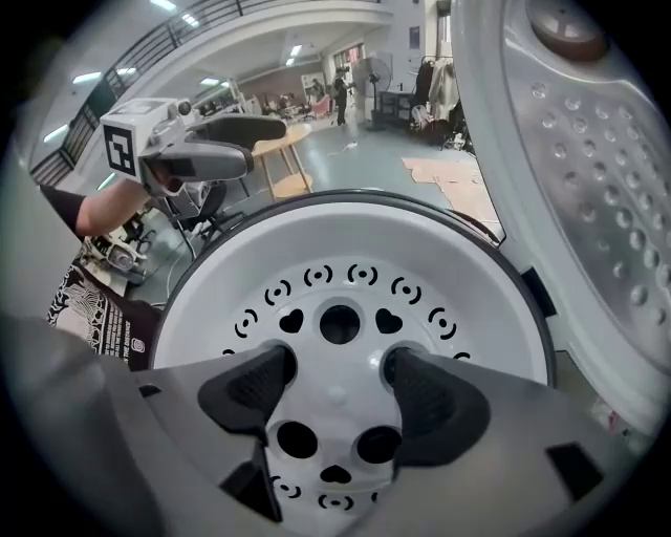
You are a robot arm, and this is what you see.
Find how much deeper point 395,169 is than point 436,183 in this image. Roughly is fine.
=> around 0.3 metres
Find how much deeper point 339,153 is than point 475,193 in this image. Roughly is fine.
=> around 0.9 metres
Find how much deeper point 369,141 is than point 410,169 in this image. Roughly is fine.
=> around 0.7 metres
